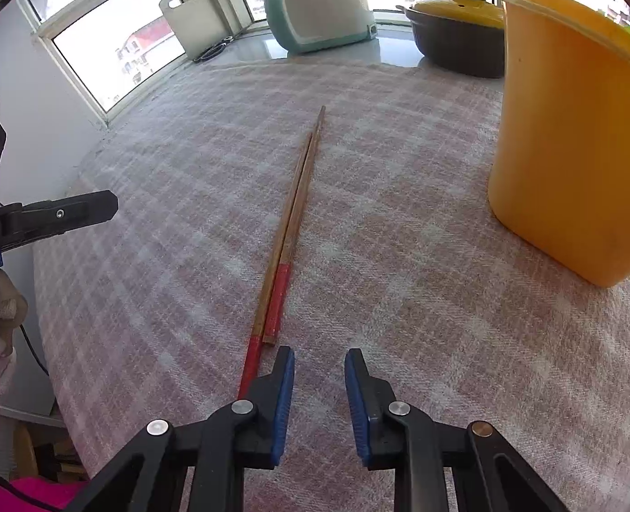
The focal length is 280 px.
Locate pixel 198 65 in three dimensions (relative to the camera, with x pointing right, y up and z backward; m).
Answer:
(-0.280, 0.473, -0.522)

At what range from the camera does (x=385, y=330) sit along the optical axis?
135 millimetres

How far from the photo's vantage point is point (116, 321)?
7.23 inches

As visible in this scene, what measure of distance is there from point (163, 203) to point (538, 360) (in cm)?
31.5

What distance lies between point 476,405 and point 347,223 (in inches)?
5.05

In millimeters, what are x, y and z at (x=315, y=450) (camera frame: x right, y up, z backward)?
(0, -94, -111)

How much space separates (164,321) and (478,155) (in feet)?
0.860

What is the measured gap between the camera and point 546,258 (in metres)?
0.129

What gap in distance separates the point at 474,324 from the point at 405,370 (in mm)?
44

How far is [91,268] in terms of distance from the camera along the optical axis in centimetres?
23.0

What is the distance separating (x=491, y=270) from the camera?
0.442 ft

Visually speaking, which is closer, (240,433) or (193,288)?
(240,433)

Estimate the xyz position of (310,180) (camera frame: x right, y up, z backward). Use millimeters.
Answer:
(-3, 55, -200)

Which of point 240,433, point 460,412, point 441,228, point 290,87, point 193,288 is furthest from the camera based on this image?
point 290,87

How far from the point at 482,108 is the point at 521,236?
0.153 m

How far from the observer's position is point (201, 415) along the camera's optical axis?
132mm

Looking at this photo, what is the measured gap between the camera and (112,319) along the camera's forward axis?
0.186m

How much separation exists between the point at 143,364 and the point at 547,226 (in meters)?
0.270

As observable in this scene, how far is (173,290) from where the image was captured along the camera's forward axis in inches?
7.18

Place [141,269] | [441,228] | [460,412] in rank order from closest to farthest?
1. [460,412]
2. [441,228]
3. [141,269]

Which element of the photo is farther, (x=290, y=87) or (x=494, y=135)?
(x=290, y=87)

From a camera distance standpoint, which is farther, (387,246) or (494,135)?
(494,135)

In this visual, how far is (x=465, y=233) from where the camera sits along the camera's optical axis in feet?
0.493
